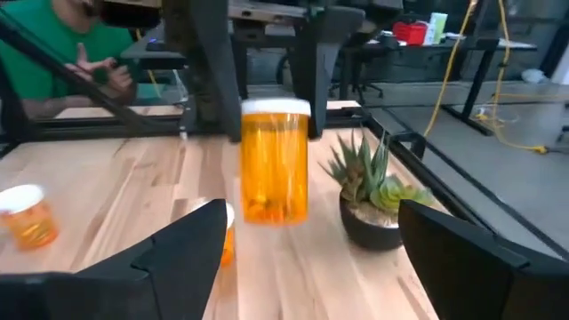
Tell me which is closer to the gripper: the small potted plant or the held bottle.
a: the held bottle
b: the small potted plant
a: the held bottle

